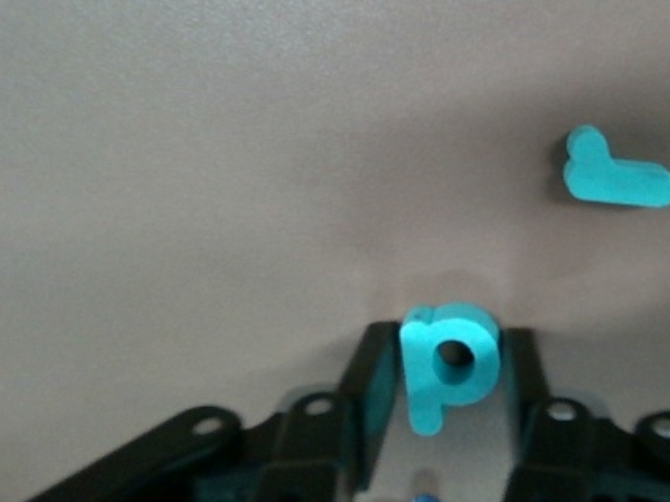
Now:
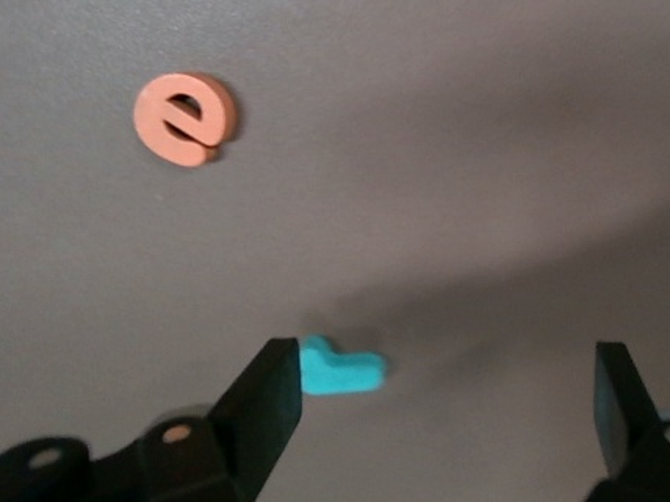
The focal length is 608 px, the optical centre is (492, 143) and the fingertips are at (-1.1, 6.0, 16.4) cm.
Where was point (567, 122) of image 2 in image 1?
out of view
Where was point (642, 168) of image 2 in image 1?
out of view
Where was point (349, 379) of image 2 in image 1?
[632, 186]
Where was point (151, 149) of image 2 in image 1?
out of view
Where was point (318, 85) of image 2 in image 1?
out of view
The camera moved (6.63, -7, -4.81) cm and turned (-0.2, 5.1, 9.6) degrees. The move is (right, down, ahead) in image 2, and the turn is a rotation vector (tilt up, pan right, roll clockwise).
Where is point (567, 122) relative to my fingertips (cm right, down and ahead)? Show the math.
Same point in image 1: out of view, so can't triangulate
Depth by eye ≈ 18.9 cm
Right of the camera = (x - centre x) * depth / focal length = (567 - 492) * 18.9 / 608 = 2.3 cm
Down from the camera = (y - centre y) * depth / focal length = (122 - 143) * 18.9 / 608 = -0.7 cm
Offset = (right, down, depth) - fingertips = (2.3, -0.7, 18.9) - (-1.1, 6.0, 16.4) = (3.4, -6.7, 2.5) cm
If I closed now, would that point be between the fingertips? no
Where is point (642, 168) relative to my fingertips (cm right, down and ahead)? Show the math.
Same point in image 1: out of view, so can't triangulate
Depth by eye ≈ 19.3 cm
Right of the camera = (x - centre x) * depth / focal length = (642 - 492) * 19.3 / 608 = 4.8 cm
Down from the camera = (y - centre y) * depth / focal length = (168 - 143) * 19.3 / 608 = 0.8 cm
Offset = (right, down, depth) - fingertips = (4.8, 0.8, 19.3) - (-1.1, 6.0, 16.4) = (5.9, -5.2, 2.9) cm
If I closed now, would that point be between the fingertips? no
